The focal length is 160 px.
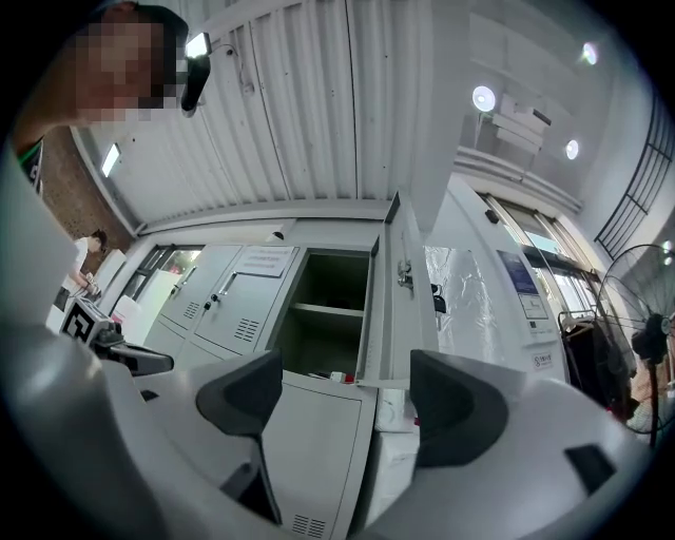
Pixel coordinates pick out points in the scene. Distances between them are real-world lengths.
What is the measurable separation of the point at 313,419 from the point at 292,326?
0.31 metres

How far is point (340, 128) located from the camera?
1.03 metres

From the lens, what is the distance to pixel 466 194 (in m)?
1.81

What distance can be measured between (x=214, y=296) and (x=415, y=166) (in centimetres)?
164.0

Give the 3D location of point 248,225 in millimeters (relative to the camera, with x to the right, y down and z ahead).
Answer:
(-1052, -566, 1638)

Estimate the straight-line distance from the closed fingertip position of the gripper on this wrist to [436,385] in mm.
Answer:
71

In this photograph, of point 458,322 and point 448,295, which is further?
point 448,295

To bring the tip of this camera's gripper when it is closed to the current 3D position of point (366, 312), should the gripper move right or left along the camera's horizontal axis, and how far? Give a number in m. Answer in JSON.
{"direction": "right", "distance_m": 0.077}

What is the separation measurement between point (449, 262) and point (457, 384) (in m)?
0.71

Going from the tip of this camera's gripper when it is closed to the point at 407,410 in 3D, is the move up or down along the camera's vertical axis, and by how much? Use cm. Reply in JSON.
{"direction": "down", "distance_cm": 27.9}

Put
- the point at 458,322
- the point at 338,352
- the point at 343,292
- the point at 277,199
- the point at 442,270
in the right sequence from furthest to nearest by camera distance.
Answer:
the point at 277,199
the point at 343,292
the point at 338,352
the point at 442,270
the point at 458,322

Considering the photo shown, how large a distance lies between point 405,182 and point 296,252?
129.1cm

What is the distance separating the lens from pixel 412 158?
111.0cm

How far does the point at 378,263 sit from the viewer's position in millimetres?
475

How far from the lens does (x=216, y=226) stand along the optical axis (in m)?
1.75

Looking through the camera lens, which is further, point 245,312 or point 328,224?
point 328,224

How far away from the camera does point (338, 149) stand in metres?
1.17

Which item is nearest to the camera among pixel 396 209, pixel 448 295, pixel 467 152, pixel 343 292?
pixel 396 209

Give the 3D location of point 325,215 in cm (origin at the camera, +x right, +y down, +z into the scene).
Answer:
(-14.5, -58.0, 151.3)

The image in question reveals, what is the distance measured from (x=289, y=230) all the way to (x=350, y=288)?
1.04 m

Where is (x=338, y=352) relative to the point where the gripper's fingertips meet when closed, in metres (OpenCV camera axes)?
(-0.002, 0.294, 0.558)

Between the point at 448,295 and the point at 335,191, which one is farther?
the point at 335,191

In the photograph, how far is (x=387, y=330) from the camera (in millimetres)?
265

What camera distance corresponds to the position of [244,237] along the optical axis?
5.851 feet

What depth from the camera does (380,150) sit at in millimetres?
1117

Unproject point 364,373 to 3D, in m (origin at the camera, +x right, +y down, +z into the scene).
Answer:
(0.055, 0.224, 0.323)

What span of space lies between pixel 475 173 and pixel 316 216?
3.60 metres
